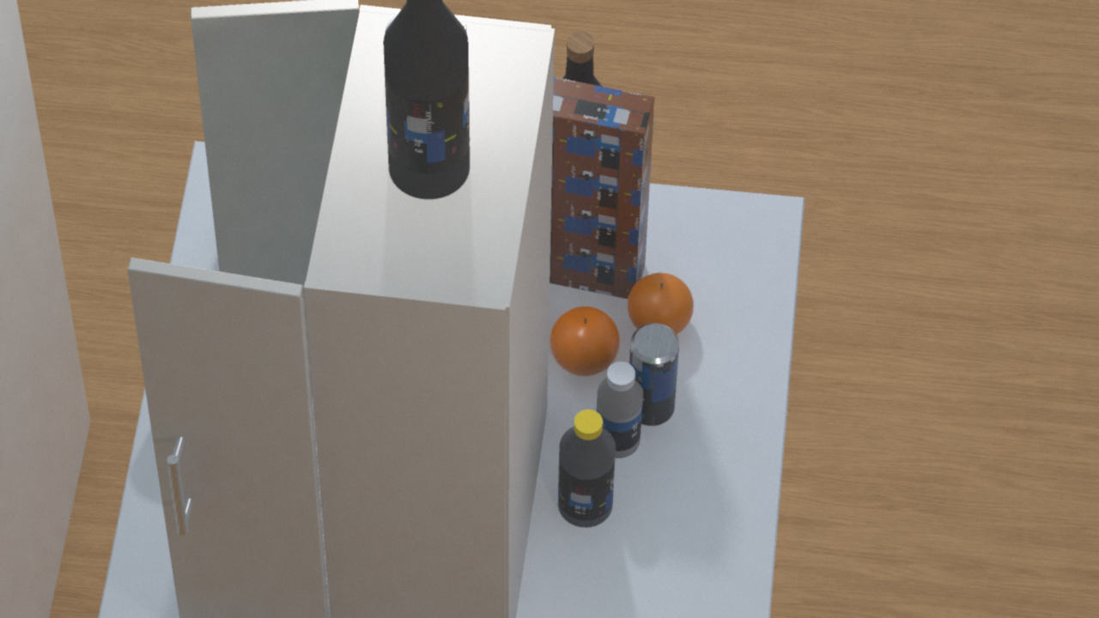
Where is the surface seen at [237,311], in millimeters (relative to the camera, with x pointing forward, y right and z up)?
(3320, -286, -2)

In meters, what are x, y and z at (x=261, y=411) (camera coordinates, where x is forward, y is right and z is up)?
(3.457, -0.275, -0.098)

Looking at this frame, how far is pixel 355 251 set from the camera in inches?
130.34

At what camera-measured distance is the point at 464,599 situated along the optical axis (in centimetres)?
372.3

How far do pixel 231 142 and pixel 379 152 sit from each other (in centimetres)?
30.2

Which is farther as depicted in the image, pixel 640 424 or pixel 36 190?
pixel 36 190

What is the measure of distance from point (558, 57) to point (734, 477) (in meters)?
1.30

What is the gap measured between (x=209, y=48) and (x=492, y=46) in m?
0.28

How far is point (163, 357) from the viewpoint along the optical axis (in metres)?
3.41

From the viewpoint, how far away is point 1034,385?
483.7 centimetres

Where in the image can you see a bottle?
(622, 408)

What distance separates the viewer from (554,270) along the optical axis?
4.09 m

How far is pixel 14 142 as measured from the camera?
4120 mm

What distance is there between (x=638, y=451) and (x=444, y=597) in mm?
366

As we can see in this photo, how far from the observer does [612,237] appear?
4014 millimetres

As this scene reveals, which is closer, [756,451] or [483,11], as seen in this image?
[756,451]

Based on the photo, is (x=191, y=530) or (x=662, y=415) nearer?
(x=191, y=530)

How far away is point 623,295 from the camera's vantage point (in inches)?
161.49
